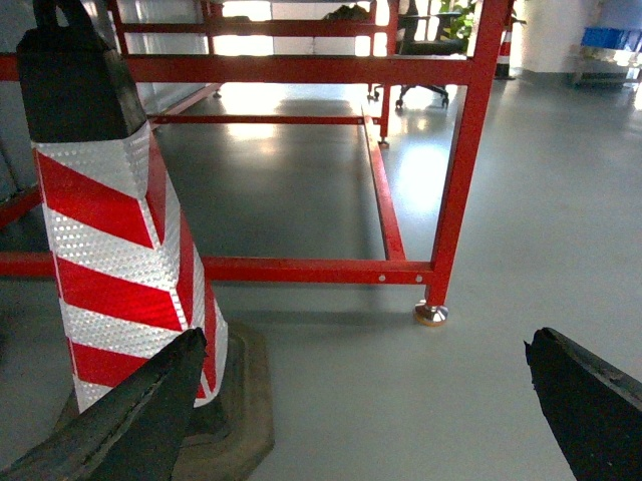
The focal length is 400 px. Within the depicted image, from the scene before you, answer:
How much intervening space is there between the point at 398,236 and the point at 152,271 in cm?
61.3

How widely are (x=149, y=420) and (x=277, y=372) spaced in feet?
2.508

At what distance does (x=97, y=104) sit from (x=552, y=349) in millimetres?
490

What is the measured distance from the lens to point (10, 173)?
129.6 centimetres

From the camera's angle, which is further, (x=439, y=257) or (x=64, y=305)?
(x=439, y=257)

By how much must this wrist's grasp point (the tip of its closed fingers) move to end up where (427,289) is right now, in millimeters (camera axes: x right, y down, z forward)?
(212, 67, 790)

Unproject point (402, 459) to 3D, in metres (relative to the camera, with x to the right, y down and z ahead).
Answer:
(0.121, 0.345, 0.651)

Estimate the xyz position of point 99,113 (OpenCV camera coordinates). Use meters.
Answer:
(-0.250, -0.148, 0.437)

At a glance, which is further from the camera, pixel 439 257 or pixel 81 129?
pixel 439 257

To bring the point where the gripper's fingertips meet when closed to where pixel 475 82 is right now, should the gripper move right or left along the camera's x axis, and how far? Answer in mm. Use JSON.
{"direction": "right", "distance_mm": 230}

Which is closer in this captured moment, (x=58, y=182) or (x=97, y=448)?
(x=97, y=448)

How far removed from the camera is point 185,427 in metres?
0.090

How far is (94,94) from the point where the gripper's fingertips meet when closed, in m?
0.460

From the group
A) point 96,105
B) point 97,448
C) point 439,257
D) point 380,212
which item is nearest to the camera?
point 97,448

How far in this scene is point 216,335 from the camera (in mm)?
688

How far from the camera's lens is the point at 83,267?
1.632ft

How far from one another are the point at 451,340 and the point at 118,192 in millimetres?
708

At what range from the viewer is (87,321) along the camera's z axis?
0.529m

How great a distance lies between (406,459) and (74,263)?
57.1cm

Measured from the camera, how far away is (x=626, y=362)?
0.814 metres

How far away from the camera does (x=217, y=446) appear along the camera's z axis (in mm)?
644

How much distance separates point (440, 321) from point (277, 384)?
15.36 inches

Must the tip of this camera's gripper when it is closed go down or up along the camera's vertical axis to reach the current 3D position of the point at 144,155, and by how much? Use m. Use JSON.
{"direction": "up", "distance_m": 0.138}

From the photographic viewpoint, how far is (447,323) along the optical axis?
921mm

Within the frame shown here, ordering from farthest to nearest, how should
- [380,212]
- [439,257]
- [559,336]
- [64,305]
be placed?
[380,212]
[439,257]
[64,305]
[559,336]

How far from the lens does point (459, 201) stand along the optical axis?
76.5 cm

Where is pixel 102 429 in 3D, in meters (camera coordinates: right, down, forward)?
(-0.036, 0.029, 0.065)
